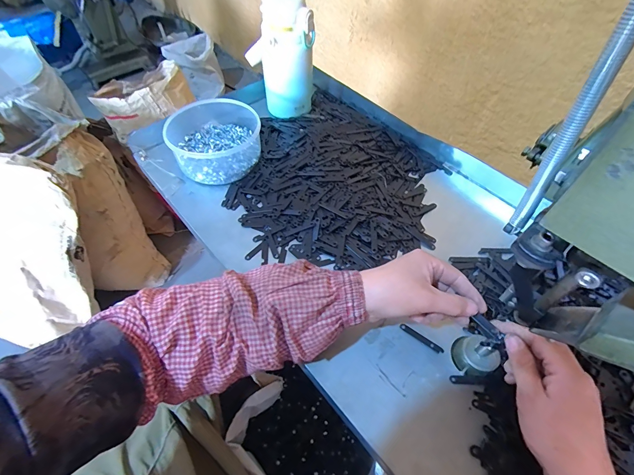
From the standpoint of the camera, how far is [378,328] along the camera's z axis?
385 mm

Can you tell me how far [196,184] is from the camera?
0.53m

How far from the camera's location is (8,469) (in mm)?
191

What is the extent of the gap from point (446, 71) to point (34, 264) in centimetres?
154.1

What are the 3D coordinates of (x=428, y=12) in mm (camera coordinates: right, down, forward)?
(403, -815, 1172)

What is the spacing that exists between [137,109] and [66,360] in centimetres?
109.6

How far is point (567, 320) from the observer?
25.0 centimetres

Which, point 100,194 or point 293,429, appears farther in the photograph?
point 100,194

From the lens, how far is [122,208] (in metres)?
1.18

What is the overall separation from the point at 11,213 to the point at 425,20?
1483 mm

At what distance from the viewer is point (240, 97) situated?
0.67 meters

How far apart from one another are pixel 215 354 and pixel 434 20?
4.430ft

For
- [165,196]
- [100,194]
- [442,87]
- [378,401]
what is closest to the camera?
[378,401]

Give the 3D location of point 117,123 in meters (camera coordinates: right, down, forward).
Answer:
(-0.704, -0.403, 1.140)

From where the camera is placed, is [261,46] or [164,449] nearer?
[164,449]

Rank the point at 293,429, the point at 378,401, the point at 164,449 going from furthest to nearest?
the point at 293,429, the point at 164,449, the point at 378,401

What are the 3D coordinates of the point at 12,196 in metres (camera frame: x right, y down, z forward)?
(-0.824, -0.111, 0.874)

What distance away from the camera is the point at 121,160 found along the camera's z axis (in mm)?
1390

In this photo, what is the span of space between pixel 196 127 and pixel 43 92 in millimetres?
988

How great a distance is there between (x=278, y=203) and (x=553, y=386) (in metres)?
0.38

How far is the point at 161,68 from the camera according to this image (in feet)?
4.16

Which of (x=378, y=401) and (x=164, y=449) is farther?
(x=164, y=449)

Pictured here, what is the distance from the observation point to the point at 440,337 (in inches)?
14.94
